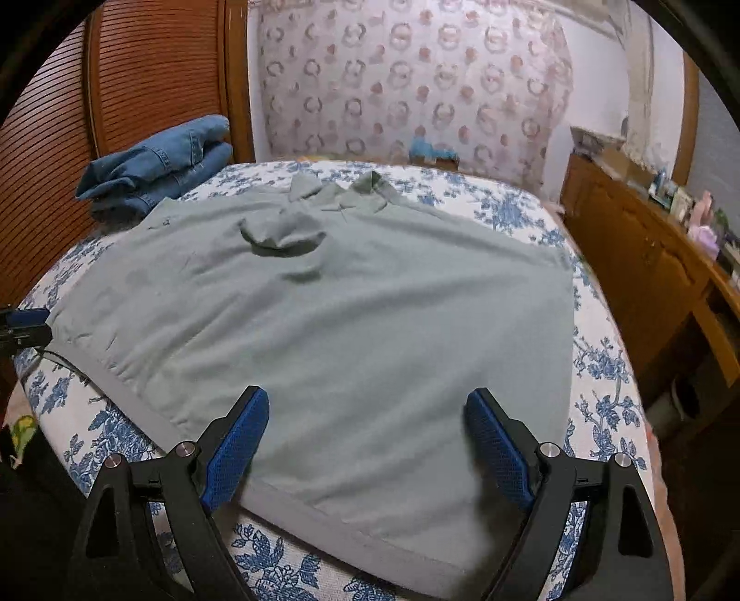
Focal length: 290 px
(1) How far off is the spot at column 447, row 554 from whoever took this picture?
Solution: 0.069 m.
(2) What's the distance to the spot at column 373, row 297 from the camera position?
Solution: 0.155 m.
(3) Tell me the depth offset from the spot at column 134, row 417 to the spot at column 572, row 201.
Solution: 1.404 m.
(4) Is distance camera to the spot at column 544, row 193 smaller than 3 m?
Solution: Yes.
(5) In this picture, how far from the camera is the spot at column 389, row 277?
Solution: 0.170 m.
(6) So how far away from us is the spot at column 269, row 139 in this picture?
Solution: 1.924 m.
